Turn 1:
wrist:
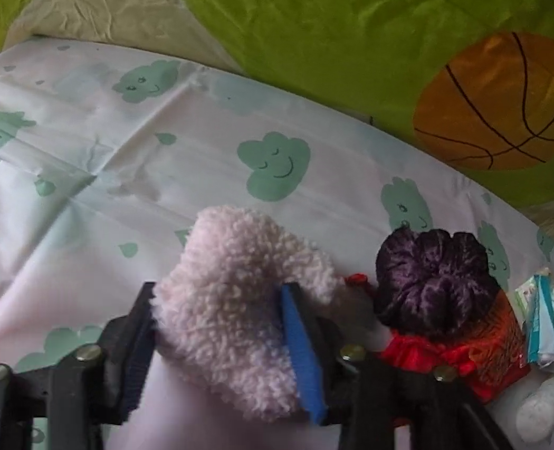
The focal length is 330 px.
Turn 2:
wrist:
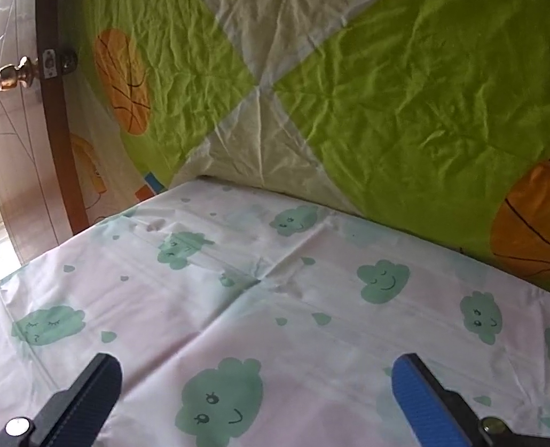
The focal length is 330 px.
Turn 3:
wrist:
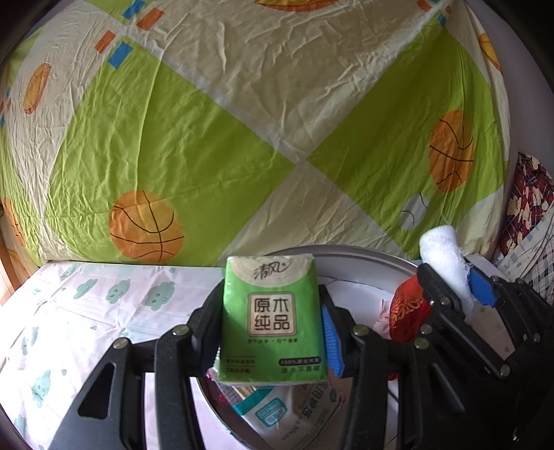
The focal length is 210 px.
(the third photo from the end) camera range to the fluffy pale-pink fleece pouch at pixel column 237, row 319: 100mm
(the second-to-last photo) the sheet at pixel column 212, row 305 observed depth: 232mm
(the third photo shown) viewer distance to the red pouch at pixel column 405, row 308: 149mm
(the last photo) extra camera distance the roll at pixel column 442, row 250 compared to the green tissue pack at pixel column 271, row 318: 25mm
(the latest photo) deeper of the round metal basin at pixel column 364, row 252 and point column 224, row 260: Point column 224, row 260
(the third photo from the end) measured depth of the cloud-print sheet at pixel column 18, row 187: 126mm
